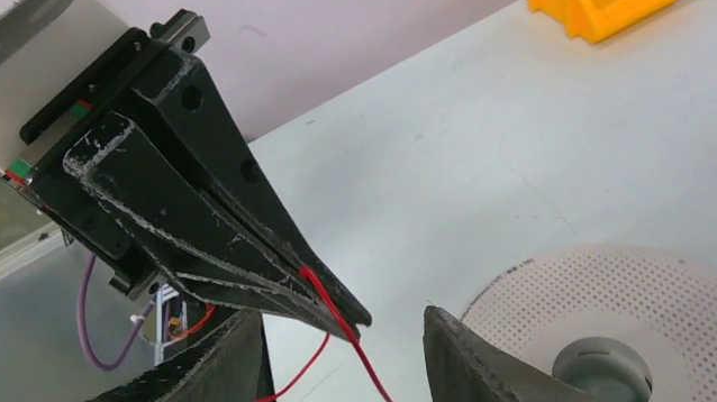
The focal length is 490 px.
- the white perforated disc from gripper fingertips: 0.25 m
